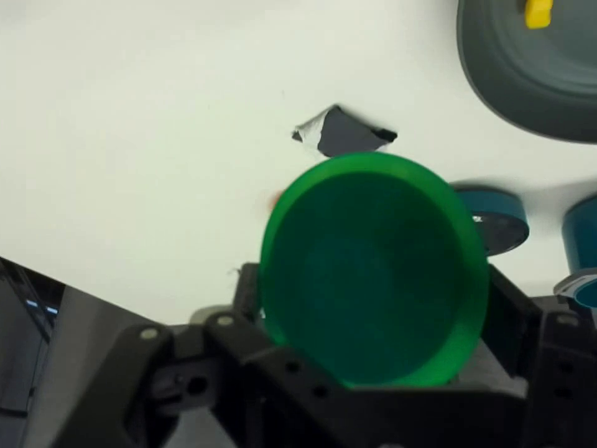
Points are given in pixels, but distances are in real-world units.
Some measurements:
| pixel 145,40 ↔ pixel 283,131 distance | 13.0 cm |
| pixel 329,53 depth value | 30.9 cm |
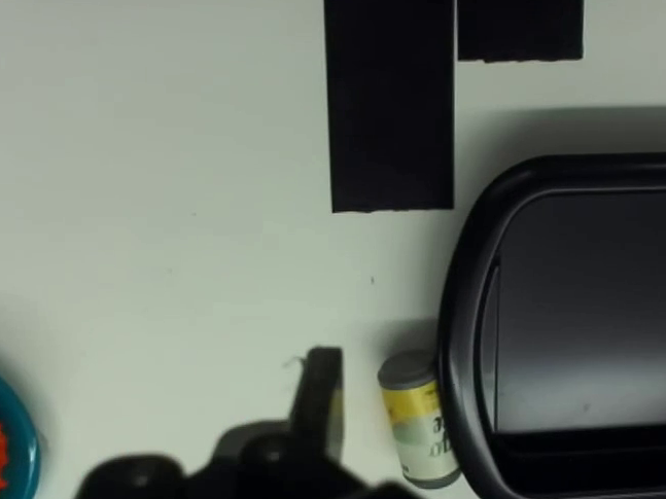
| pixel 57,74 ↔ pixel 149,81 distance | 3.3 cm |
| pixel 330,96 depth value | 29.8 cm |
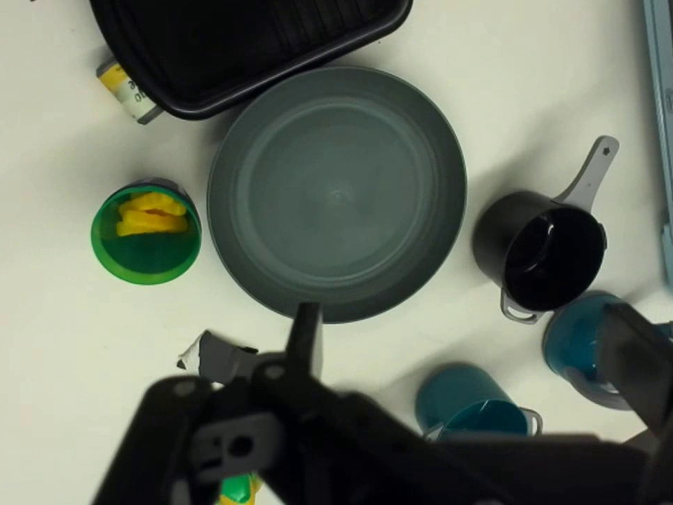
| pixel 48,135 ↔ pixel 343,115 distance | 25.4 cm |
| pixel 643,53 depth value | 54.4 cm |
